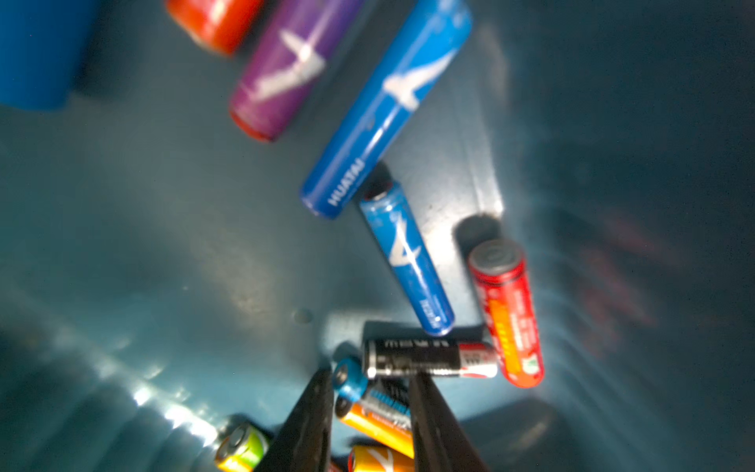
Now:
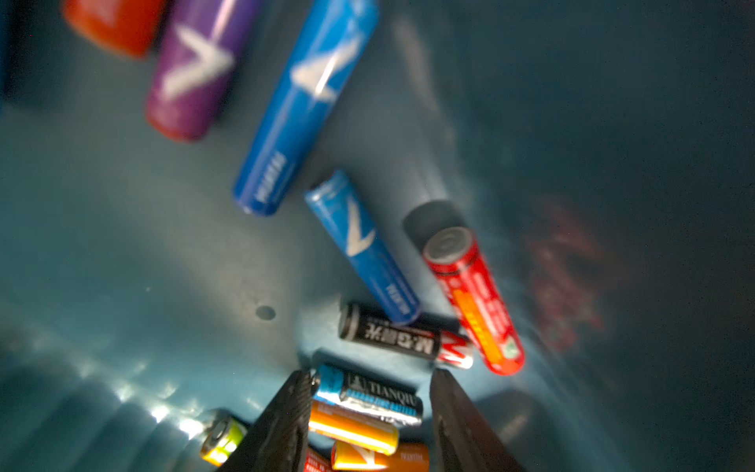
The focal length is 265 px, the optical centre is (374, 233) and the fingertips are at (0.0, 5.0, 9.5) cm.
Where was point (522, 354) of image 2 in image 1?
[541, 371]
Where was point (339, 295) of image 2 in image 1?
[375, 302]
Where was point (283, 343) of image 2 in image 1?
[311, 349]
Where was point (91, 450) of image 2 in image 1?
[109, 456]
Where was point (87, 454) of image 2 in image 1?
[105, 459]
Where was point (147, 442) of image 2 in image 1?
[162, 448]
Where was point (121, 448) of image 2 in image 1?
[137, 454]
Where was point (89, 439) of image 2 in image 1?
[107, 444]
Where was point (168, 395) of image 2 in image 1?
[184, 399]
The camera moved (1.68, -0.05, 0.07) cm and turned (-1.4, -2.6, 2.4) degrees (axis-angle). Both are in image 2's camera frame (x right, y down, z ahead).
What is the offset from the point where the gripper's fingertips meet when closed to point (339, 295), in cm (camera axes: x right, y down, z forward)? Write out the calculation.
Same point in image 1: (375, 302)
Lens distortion: small
With the camera's turn undone = (375, 302) rotated by (1.4, 2.6, -2.4) degrees = (390, 295)
Parallax in x = 390 - 339 = 51 px
Pixels from centre = 390 - 374 = 16 px
Depth = (focal length * move right - pixels from centre * move ahead) / parallax = (265 * 1.68 - 16 * 0.07) / 51 = (445.2 - 1.12) / 51 = 444.08 / 51 = 8.7 cm
Right of the camera = (x - centre x) * depth / focal length = (339 - 374) * 8.7 / 265 = -1.1 cm
Down from the camera = (y - centre y) * depth / focal length = (295 - 233) * 8.7 / 265 = 2.0 cm
Offset = (right, down, depth) - fingertips = (-1.1, 2.0, 8.7) - (0.0, 5.0, 9.5) = (-1.1, -3.0, -0.8) cm
Would closing now pinch that exact spot? no
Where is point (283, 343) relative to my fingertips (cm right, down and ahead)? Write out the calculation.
Same point in image 1: (311, 349)
Lens distortion: small
With the camera's turn undone = (311, 349) rotated by (1.4, 2.6, -2.4) degrees = (329, 343)
Parallax in x = 329 - 283 = 46 px
Pixels from centre = 329 - 374 = -45 px
Depth = (focal length * move right - pixels from centre * move ahead) / parallax = (265 * 1.68 - (-45) * 0.07) / 46 = (445.2 - (-3.15)) / 46 = 448.35 / 46 = 9.7 cm
Right of the camera: about -3.4 cm
Down from the camera: about 3.8 cm
Offset = (right, down, depth) - fingertips = (-3.4, 3.8, 9.7) - (0.0, 5.0, 9.5) = (-3.4, -1.2, 0.2) cm
Would closing now pinch that exact spot? maybe
